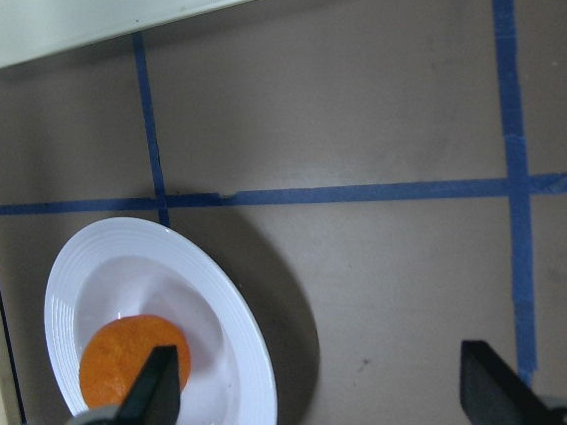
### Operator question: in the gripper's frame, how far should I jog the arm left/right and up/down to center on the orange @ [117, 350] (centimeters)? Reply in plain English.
Shift 12 cm left and 7 cm down.

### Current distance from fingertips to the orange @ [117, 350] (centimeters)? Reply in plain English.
About 20 cm from the orange @ [117, 350].

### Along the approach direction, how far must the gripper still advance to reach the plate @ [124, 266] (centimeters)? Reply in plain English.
Looks like 19 cm.

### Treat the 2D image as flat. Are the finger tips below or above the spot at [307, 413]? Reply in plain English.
The finger tips appear above the spot at [307, 413] in the 2D image.

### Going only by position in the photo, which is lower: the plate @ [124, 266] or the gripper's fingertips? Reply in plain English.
The gripper's fingertips are lower in the photo.

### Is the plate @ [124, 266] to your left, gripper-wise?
yep

